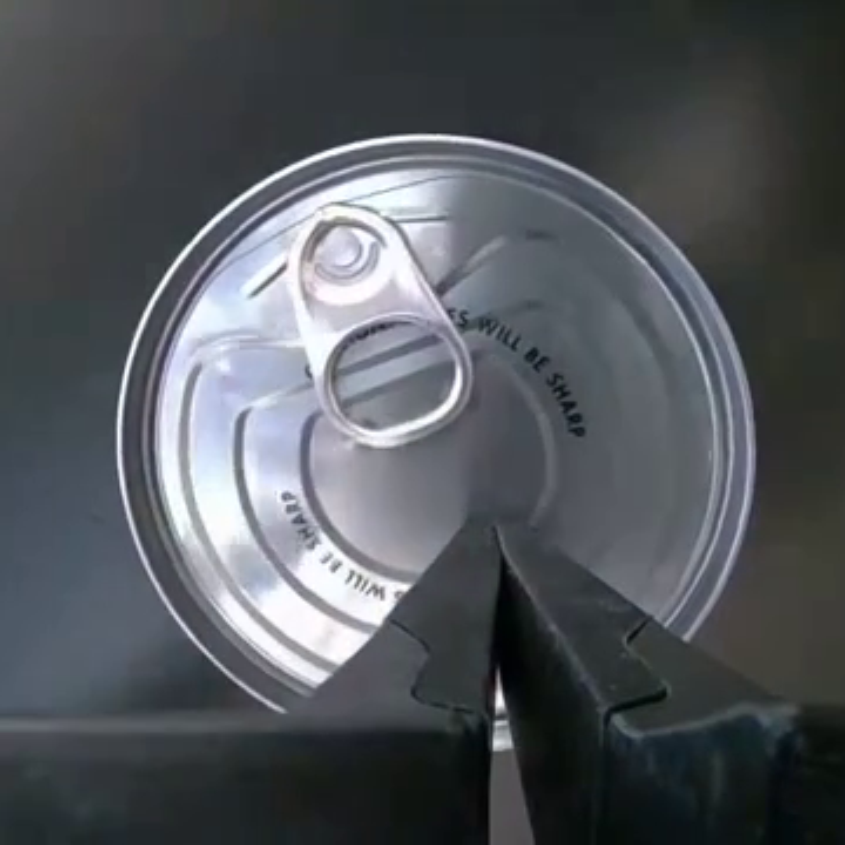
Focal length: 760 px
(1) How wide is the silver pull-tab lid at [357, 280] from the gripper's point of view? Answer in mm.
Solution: 22 millimeters
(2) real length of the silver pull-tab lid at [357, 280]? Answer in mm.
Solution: 38 millimeters
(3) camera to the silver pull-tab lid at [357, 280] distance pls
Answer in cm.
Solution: 11.8 centimeters
